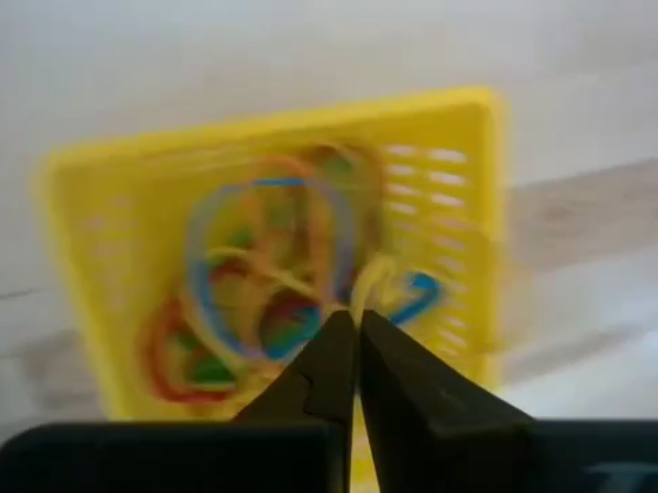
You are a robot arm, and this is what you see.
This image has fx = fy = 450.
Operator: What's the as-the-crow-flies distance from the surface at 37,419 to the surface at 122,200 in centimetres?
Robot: 9.2 cm.
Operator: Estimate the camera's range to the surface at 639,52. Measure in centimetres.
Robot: 19.7 cm.
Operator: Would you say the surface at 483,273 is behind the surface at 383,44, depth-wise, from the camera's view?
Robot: No.
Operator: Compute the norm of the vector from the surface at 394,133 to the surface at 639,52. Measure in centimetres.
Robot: 13.0 cm.
